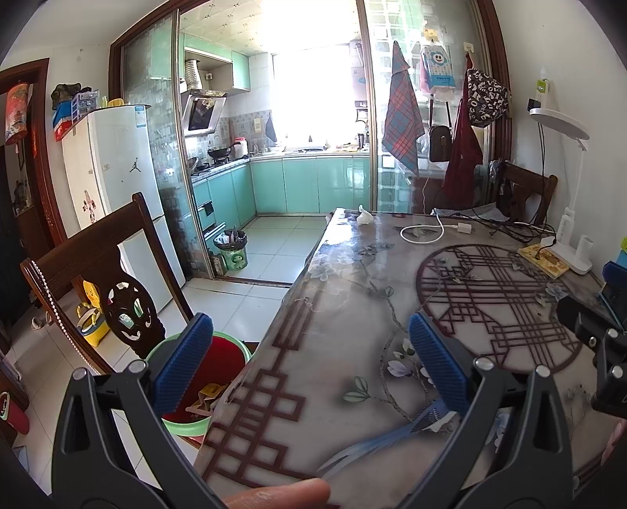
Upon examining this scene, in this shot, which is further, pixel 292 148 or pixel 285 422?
pixel 292 148

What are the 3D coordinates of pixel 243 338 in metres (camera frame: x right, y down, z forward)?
(-0.394, 0.534, 1.280)

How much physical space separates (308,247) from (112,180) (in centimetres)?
171.1

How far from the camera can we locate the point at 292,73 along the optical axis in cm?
265.3

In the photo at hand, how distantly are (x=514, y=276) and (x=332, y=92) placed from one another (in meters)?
3.007

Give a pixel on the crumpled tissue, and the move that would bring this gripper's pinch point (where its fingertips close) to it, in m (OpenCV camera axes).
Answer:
(365,216), offset (0.157, -0.121, 0.574)

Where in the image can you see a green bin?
[204, 392]

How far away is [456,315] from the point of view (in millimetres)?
346

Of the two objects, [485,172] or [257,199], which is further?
[257,199]

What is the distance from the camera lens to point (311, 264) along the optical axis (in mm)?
536

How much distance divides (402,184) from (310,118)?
215.2 centimetres

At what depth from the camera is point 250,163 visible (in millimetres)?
2767

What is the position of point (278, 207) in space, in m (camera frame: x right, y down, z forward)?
(-0.424, -0.481, 2.970)

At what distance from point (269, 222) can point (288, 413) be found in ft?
8.846

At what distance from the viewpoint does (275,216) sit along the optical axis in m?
3.035

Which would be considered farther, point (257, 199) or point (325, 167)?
point (257, 199)

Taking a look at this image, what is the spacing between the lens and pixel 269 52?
8.267 feet

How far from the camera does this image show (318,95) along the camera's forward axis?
2.686 m

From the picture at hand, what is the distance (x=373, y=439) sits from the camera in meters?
0.193
